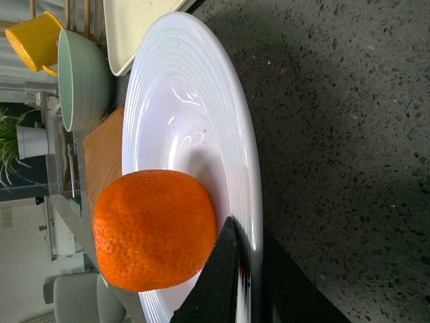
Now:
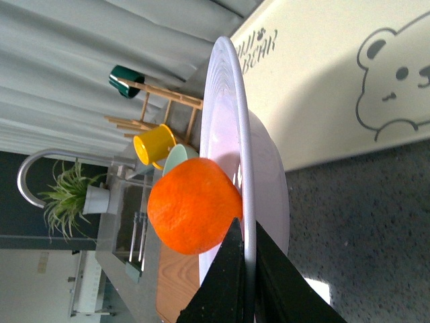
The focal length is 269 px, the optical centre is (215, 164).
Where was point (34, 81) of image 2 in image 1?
out of view
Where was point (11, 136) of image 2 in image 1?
out of view
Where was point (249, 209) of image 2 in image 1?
moved
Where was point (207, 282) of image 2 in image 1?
on the gripper
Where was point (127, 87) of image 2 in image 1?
out of view
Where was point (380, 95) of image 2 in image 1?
out of view
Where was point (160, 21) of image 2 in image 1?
out of view
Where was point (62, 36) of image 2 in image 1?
out of view
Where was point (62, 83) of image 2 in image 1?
out of view
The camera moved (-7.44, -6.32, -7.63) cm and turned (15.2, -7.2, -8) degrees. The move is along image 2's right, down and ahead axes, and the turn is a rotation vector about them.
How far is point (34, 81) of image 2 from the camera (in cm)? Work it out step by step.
Same point in image 1: out of view, so can't triangulate
Depth ≈ 70.2 cm
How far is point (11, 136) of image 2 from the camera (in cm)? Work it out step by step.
Same point in image 1: out of view, so can't triangulate
Depth ≈ 122.3 cm
